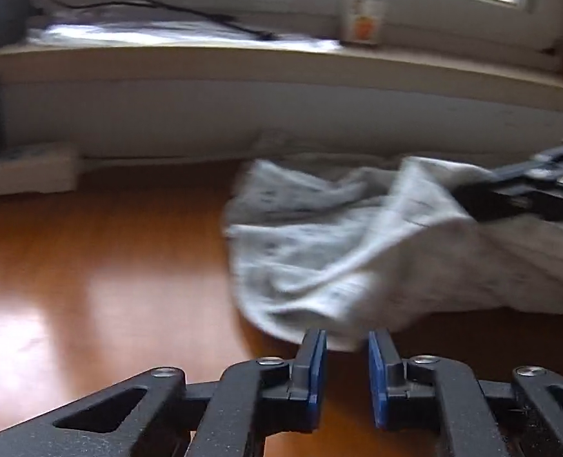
> What's the distance to point (11, 114) from the camera position? Round it.
about 0.39 m
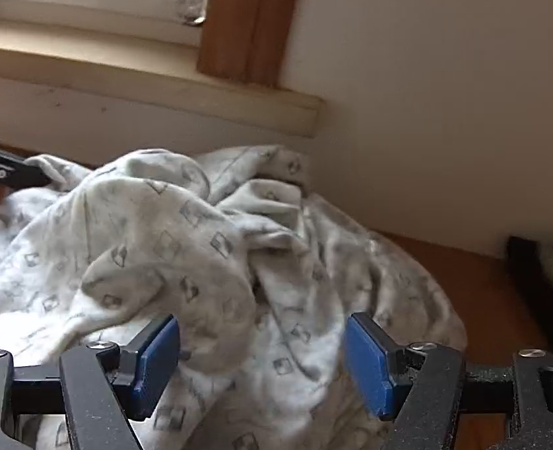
> What's the distance to point (37, 111) from the camera position? Round it.
about 0.49 m
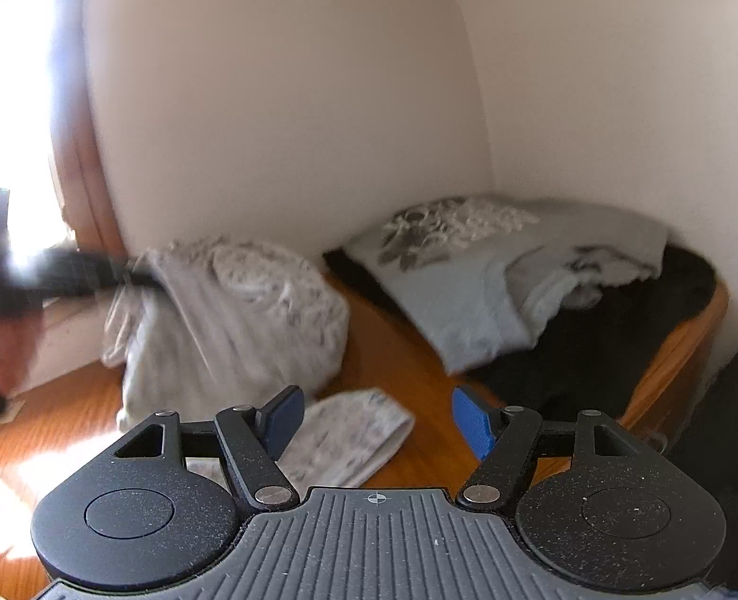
> What's the distance to point (634, 246) from the camera position? Round it.
about 0.28 m
